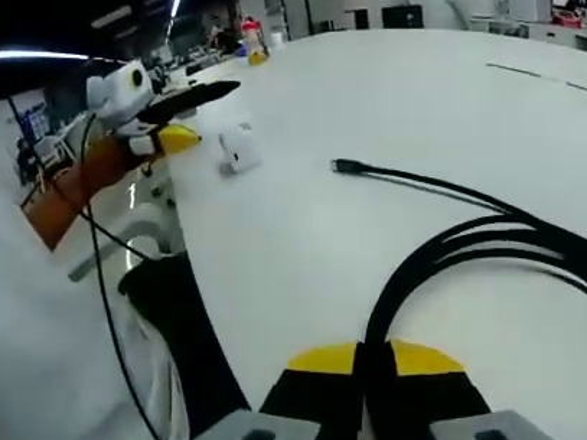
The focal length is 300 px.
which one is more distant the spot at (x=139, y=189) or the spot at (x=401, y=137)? The spot at (x=139, y=189)
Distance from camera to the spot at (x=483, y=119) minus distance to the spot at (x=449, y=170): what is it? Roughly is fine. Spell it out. Fifty-six millimetres
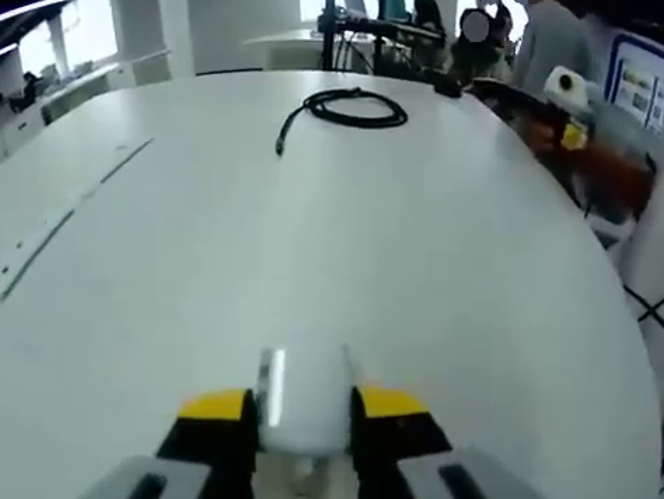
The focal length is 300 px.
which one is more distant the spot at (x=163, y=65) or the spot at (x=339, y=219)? The spot at (x=163, y=65)
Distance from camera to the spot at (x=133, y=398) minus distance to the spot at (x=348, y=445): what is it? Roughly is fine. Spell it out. Thirty-one millimetres
